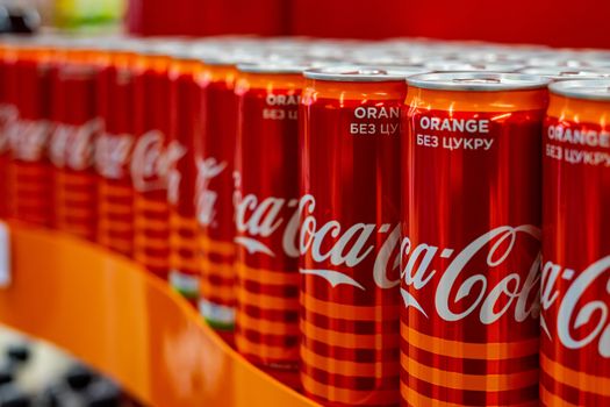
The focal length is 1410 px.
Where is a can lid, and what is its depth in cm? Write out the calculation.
Location: (478, 81)
Opposite edges: (407, 80), (549, 81)
Size in pixels = sqrt((549 - 407)**2 + (81 - 80)**2) = 142 px
Actual size ~ 5.5 cm
Depth = focal length * actual size / size in pixels = 1410 * 5.5 / 142 = 54.6 cm
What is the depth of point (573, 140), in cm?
49.5
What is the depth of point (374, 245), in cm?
57.5
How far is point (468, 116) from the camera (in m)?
0.52
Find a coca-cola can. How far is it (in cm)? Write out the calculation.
Location: (267, 214)
Opposite edges: (267, 63), (270, 368)
Size in pixels = sqrt((270 - 267)**2 + (368 - 63)**2) = 305 px
Actual size ~ 13.8 cm
Depth = focal length * actual size / size in pixels = 1410 * 13.8 / 305 = 63.8 cm
